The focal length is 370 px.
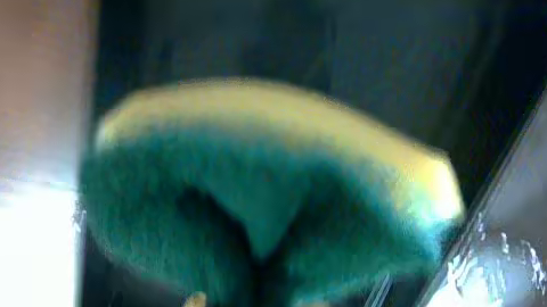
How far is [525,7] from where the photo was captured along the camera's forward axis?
7.34 inches

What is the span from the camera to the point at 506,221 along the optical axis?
22.7 cm

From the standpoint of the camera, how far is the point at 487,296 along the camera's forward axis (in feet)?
0.803

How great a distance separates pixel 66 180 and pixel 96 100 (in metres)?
0.060

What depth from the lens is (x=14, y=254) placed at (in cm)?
25.3

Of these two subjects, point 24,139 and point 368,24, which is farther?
point 24,139

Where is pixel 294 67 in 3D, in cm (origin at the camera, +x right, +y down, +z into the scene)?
(1.1, -4.6, 20.1)

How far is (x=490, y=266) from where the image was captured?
23.7 cm

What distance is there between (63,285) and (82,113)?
0.136 meters

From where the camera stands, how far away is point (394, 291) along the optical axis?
242 millimetres

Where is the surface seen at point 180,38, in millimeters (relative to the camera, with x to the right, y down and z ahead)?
(-50, -62, 198)

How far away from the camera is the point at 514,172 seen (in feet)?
0.708

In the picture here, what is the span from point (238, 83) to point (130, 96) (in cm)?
6.4

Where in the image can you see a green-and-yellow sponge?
[262, 201]

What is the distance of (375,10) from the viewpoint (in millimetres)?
189

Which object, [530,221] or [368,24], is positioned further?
[530,221]

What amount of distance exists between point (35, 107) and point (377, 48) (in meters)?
0.200
